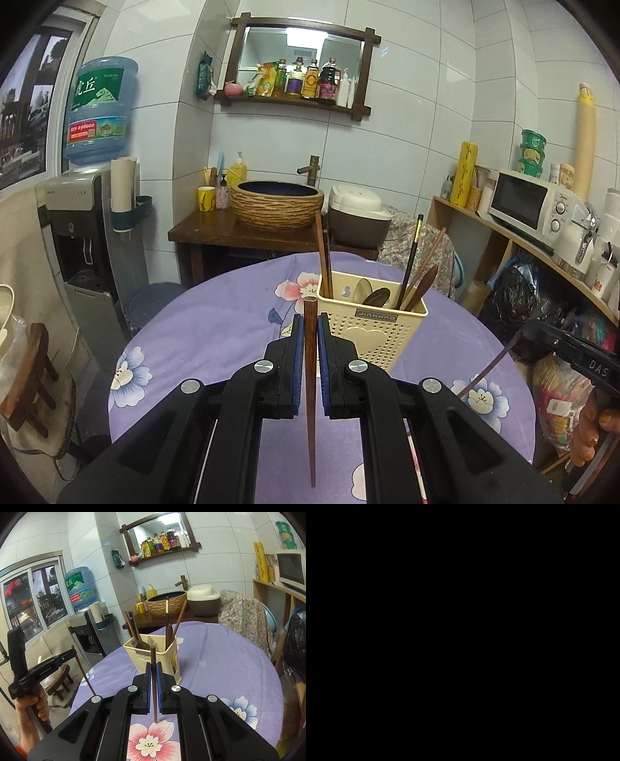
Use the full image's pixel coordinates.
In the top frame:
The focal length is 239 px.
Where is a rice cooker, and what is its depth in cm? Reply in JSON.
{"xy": [359, 221], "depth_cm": 77.3}
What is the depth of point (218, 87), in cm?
89.5
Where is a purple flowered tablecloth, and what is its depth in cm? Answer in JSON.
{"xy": [217, 333], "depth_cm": 37.9}
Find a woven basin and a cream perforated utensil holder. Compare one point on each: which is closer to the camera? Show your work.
Woven basin: pixel (277, 204), depth ≈ 78.3 cm
Cream perforated utensil holder: pixel (378, 330), depth ≈ 28.0 cm
Comparison: 28.0 < 78.3
Closer to the camera: cream perforated utensil holder
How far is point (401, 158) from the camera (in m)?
1.149
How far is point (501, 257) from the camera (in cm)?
94.9
